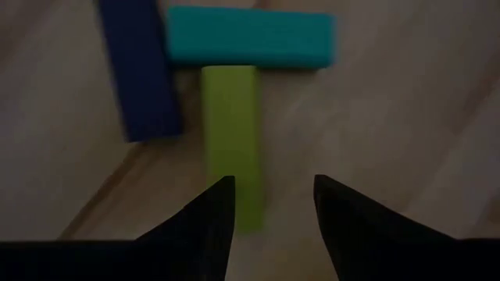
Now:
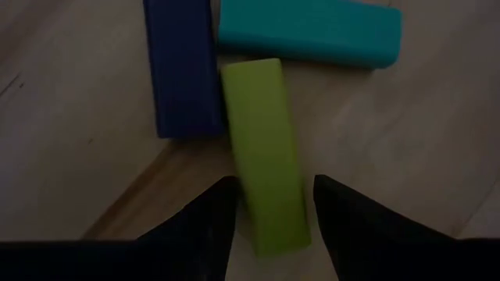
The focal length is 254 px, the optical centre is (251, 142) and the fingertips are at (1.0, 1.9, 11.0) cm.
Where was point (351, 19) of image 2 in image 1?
[288, 28]
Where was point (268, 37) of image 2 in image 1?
[216, 51]
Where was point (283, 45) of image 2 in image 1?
[232, 56]
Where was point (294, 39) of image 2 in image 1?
[240, 50]
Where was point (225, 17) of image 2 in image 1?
[176, 38]
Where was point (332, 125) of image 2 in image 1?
[285, 119]
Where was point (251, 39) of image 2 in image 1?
[201, 54]
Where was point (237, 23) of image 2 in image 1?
[188, 41]
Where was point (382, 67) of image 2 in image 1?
[323, 67]
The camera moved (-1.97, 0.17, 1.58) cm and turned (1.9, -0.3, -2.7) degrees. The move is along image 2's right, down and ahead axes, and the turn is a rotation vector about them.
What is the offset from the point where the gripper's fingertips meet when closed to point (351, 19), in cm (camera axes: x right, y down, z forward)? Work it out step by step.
Match in image 1: (288, 28)
Lens distortion: small
Without the rotation = (288, 28) rotated by (-1.9, 0.3, 2.7) degrees = (294, 40)
Shift in x = 294 - 351 = -57 px
Pixels from centre = 294 - 251 = 43 px
Depth = (focal length * move right - pixels from centre * move ahead) / shift = (254 * (-1.97) - 43 * 1.58) / (-57) = (-500.38 - 67.94) / (-57) = -568.32 / (-57) = 10.0 cm
Right of the camera = (x - centre x) * depth / focal length = (351 - 251) * 10.0 / 254 = 3.9 cm
Down from the camera = (y - centre y) * depth / focal length = (19 - 142) * 10.0 / 254 = -4.8 cm
Offset = (right, down, depth) - fingertips = (3.9, -4.8, 10.0) - (1.0, 1.9, 11.0) = (2.9, -6.7, -1.0) cm
Would closing now pinch that exact spot? no
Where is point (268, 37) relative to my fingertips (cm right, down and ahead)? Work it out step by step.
Match in image 1: (216, 51)
Lens distortion: small
Without the rotation = (216, 51) rotated by (-1.9, 0.3, 2.7) degrees = (222, 59)
Shift in x = 222 - 268 = -46 px
Pixels from centre = 222 - 251 = -29 px
Depth = (focal length * move right - pixels from centre * move ahead) / shift = (254 * (-1.97) - (-29) * 1.58) / (-46) = (-500.38 - (-45.82)) / (-46) = -454.56 / (-46) = 9.9 cm
Right of the camera = (x - centre x) * depth / focal length = (268 - 251) * 9.9 / 254 = 0.7 cm
Down from the camera = (y - centre y) * depth / focal length = (37 - 142) * 9.9 / 254 = -4.1 cm
Offset = (right, down, depth) - fingertips = (0.7, -4.1, 9.9) - (1.0, 1.9, 11.0) = (-0.3, -6.0, -1.1) cm
Would closing now pinch that exact spot? no
